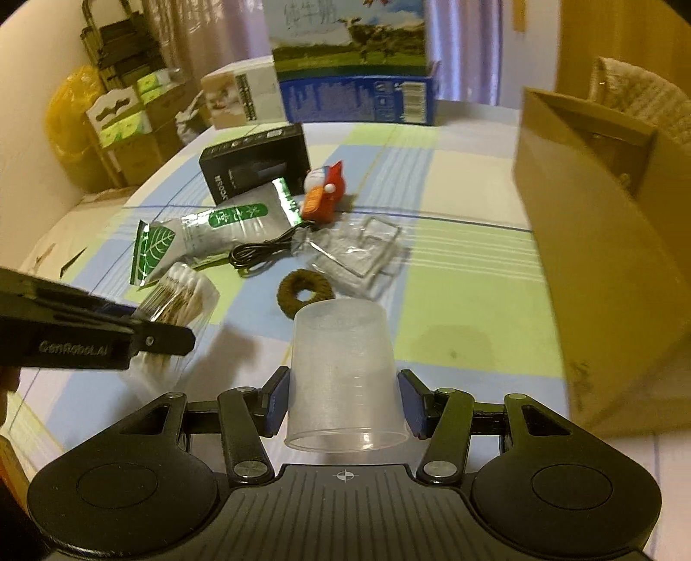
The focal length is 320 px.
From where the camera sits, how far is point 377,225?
28.2cm

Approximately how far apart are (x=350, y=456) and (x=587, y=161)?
23.6 cm

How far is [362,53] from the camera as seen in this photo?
42.2 centimetres

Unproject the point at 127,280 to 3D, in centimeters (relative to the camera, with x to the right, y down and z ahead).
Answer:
(-25.8, -2.3, 32.3)

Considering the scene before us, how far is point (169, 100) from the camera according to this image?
0.990 meters

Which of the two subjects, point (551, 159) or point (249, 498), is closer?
point (249, 498)

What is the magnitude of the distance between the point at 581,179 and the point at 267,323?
0.263 m

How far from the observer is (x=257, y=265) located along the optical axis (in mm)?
309

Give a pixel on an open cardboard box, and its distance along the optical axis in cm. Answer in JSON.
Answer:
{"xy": [604, 258], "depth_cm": 14.4}

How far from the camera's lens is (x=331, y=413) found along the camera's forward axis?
0.115 m

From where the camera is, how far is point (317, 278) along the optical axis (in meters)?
0.265

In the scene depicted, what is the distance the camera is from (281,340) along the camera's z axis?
0.810 feet

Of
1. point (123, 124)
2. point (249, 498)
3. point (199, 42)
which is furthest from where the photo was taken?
point (199, 42)

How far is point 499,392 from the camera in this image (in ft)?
0.647

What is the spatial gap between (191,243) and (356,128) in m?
0.360

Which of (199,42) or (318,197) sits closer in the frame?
(318,197)

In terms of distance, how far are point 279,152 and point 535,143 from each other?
278 millimetres

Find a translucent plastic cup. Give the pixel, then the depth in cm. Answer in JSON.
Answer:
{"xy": [343, 376], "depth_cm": 12.4}

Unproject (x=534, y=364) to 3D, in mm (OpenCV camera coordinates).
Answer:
(140, 48, 206)
